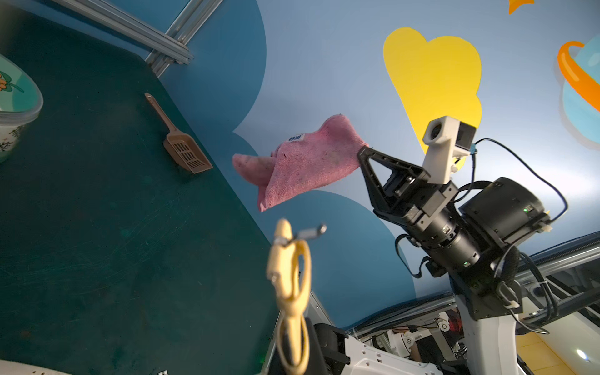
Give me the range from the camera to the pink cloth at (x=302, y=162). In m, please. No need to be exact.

0.28

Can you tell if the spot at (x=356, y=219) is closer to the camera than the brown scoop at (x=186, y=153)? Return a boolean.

false

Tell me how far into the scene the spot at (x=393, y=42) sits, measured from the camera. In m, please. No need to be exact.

0.49

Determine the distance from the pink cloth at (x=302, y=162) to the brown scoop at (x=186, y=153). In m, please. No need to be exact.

0.34

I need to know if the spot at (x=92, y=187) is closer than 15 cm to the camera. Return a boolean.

false

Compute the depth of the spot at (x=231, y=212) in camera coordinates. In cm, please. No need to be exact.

56

